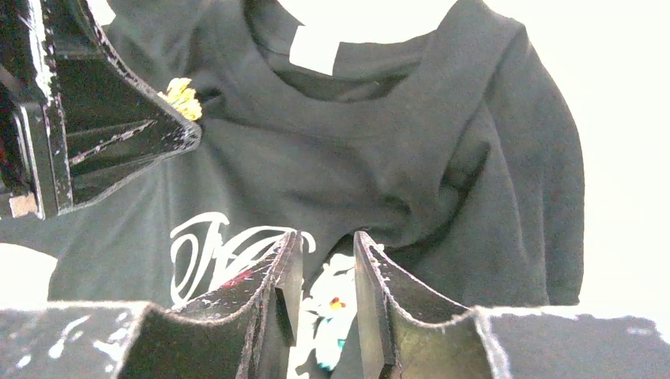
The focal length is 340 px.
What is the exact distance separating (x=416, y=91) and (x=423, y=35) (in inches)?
1.55

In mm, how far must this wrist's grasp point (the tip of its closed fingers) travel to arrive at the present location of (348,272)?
59

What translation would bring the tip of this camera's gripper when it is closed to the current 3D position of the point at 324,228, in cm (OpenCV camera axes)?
(-0.3, 0.2, 5.6)

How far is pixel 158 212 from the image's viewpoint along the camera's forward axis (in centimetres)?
25.8

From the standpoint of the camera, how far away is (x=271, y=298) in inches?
3.16

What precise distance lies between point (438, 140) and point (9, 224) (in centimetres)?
39.1

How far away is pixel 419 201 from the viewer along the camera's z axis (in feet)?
0.63

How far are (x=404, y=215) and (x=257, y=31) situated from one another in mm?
166

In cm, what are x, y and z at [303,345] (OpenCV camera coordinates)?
(-1.9, 9.0, 19.9)

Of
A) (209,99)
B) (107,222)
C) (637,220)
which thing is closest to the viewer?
(637,220)

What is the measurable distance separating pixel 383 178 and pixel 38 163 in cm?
15.6

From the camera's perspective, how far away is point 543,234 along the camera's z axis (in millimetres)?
180

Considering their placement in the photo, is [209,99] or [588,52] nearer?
[588,52]

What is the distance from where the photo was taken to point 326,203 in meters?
0.21

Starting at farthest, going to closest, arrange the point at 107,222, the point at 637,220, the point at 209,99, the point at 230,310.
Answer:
the point at 107,222, the point at 209,99, the point at 637,220, the point at 230,310

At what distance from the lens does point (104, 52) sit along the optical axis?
0.12m

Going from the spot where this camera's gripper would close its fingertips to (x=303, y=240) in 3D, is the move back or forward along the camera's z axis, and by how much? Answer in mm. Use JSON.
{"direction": "forward", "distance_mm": 58}

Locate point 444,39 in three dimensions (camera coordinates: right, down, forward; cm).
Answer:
(6.4, -9.0, 20.0)

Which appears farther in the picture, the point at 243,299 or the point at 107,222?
the point at 107,222

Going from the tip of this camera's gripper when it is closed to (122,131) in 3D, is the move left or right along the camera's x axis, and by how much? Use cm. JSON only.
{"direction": "left", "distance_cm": 8.9}

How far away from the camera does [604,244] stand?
0.17 meters

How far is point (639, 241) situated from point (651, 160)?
0.04 meters

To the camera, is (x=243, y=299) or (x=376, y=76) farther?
(x=376, y=76)

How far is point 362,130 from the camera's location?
0.21 m

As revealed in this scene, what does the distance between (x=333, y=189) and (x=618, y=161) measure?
15.3cm

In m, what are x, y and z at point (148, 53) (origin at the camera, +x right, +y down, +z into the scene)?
(-0.140, -0.104, 0.253)

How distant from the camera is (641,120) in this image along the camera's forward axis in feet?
0.57
